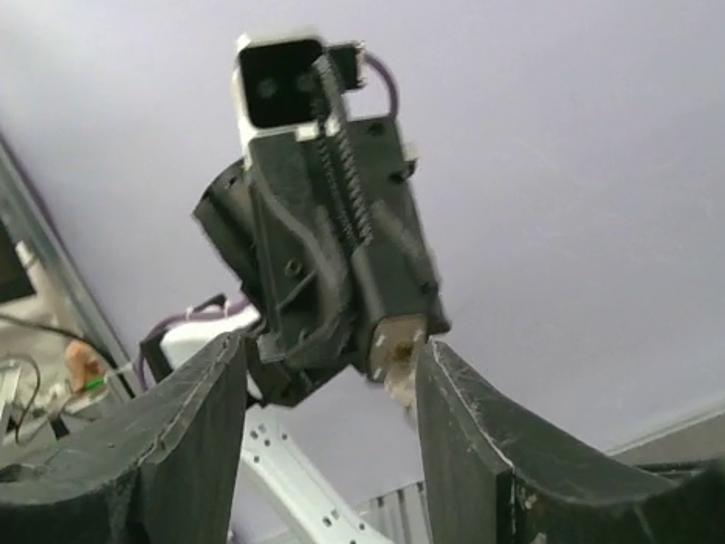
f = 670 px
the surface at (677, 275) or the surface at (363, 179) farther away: the surface at (677, 275)
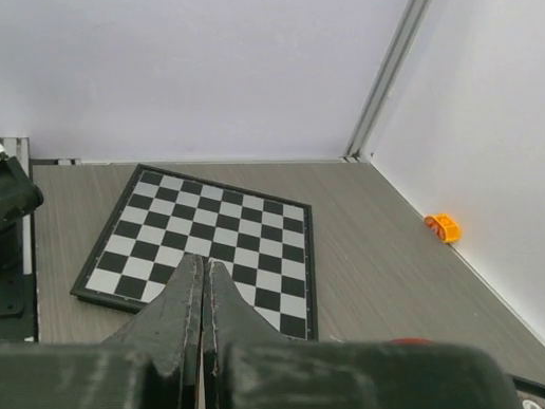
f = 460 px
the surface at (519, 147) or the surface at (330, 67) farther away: the surface at (330, 67)
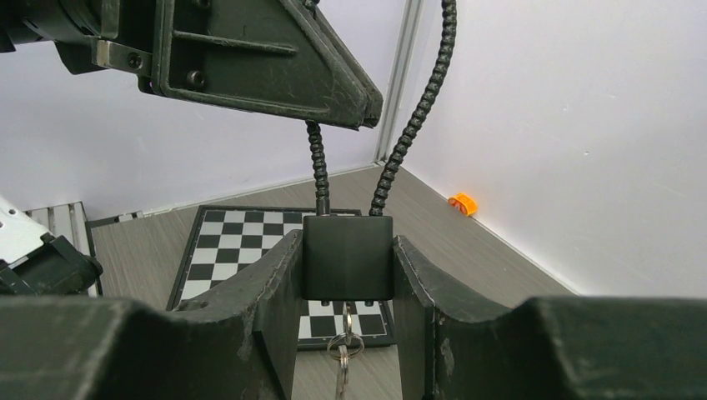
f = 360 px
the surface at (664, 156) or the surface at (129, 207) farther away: the surface at (129, 207)
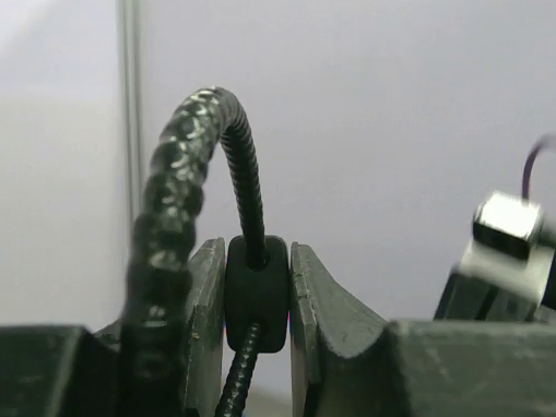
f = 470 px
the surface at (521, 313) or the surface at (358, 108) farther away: the surface at (358, 108)
